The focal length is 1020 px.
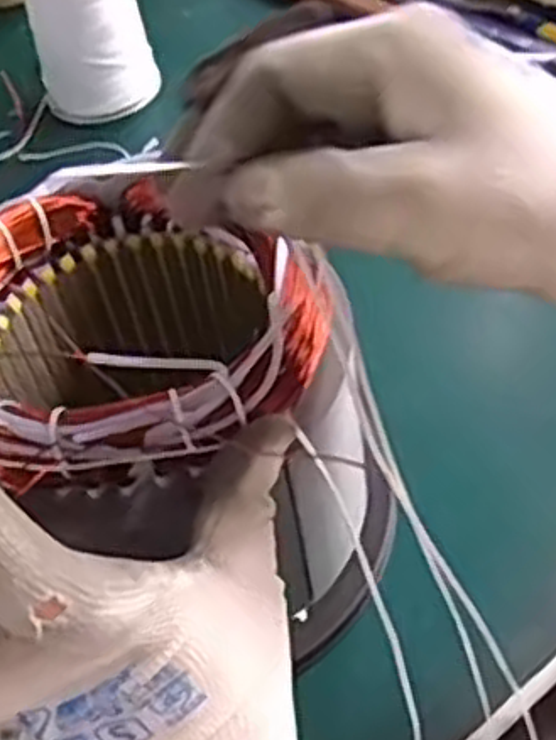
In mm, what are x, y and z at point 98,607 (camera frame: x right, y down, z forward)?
(-42, 56, 241)

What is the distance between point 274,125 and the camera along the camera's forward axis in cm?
26.7

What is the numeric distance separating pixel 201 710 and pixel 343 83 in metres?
0.167

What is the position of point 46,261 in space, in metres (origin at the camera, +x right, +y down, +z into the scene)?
(-0.089, -0.042, 0.403)

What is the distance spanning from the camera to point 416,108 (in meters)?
0.254

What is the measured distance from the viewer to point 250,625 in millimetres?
293

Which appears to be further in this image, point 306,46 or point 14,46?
point 14,46

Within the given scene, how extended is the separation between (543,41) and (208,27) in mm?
242

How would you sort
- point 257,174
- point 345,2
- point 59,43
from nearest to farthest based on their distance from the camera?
point 257,174
point 59,43
point 345,2

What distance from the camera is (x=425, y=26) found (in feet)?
0.815

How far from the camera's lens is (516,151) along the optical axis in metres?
0.242

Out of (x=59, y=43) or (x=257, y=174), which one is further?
(x=59, y=43)

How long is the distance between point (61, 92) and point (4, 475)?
17.47 inches

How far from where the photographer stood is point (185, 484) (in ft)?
1.100

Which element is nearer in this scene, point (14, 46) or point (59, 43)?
point (59, 43)

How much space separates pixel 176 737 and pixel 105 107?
0.529 meters

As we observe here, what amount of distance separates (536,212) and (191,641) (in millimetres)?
141

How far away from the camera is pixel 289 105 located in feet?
0.869

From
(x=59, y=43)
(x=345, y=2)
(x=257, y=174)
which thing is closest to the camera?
(x=257, y=174)

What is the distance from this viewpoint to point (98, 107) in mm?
711

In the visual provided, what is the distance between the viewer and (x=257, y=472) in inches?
12.36

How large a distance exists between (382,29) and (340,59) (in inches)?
0.50

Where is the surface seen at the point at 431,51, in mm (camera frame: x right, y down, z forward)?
(37, -77, 248)
